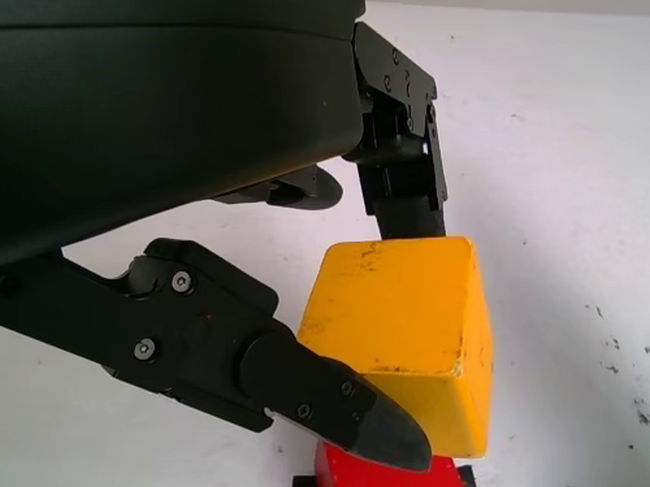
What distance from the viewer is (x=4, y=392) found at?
249mm

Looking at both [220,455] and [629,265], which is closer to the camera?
[220,455]

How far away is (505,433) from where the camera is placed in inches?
10.50

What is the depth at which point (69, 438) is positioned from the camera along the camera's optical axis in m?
0.239

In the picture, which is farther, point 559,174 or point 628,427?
point 559,174

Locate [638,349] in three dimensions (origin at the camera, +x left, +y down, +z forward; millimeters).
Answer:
(-191, 65, 309)

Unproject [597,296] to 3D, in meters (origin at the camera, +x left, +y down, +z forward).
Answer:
(-0.177, 0.035, 0.332)

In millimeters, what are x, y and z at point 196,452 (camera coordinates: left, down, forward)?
(61, 100, 240)

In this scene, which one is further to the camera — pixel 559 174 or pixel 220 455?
pixel 559 174

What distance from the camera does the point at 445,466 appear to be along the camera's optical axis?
0.207 meters

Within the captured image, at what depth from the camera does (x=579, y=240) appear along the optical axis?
1.179ft

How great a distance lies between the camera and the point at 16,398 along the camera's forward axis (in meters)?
0.248

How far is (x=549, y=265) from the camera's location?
13.47 inches

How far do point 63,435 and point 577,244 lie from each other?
33.7 cm

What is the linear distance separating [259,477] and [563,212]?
0.911ft

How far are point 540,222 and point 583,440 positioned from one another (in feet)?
0.498

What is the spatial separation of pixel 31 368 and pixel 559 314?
0.305m

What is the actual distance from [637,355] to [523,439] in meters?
0.101

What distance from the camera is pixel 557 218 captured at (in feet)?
1.202

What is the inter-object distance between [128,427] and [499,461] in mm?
187

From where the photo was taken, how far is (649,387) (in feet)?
0.962
